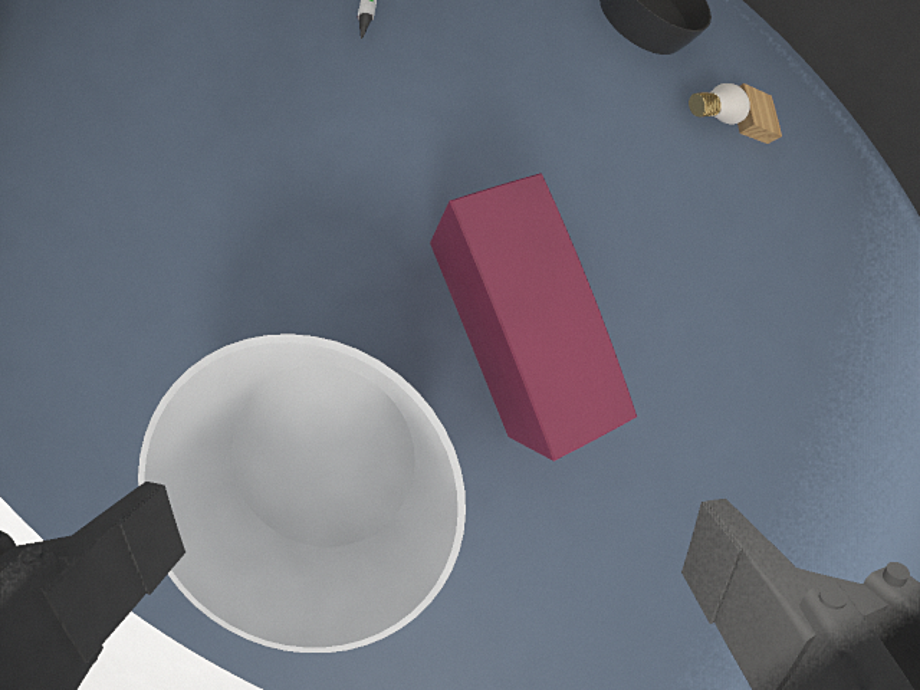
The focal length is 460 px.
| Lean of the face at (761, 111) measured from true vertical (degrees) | 90 |
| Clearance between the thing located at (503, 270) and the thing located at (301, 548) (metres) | 0.035 |
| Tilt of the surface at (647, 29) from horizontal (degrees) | 87 |
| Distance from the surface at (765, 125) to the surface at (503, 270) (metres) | 0.264 |
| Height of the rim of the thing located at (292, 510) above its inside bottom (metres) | 0.079 |
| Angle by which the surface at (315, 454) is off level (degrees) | 0 |
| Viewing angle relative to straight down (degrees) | 11 |
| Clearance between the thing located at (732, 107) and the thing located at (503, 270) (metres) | 0.162 |
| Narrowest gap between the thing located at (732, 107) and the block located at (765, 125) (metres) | 0.006 |
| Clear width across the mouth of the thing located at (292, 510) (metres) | 0.106 |
